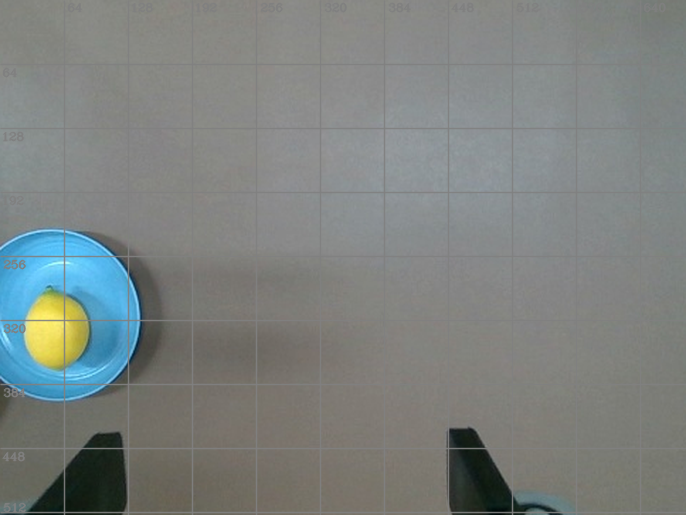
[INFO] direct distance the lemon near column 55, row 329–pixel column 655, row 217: 67.5 cm
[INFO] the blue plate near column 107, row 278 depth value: 62.7 cm
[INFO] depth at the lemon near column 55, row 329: 58.0 cm
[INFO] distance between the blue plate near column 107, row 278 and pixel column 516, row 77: 52.1 cm
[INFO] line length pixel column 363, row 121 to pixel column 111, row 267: 33.5 cm
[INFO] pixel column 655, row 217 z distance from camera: 62.7 cm
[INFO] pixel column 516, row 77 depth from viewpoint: 61.5 cm
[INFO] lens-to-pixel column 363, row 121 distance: 62.0 cm
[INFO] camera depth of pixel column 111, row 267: 62.3 cm
